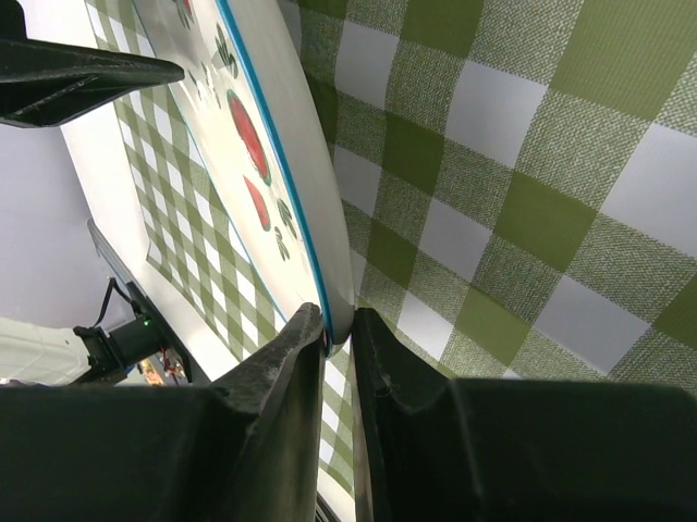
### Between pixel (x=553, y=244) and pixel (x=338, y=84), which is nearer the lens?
pixel (x=553, y=244)

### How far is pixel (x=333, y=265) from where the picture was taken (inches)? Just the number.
4.5

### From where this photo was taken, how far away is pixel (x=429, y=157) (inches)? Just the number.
5.7

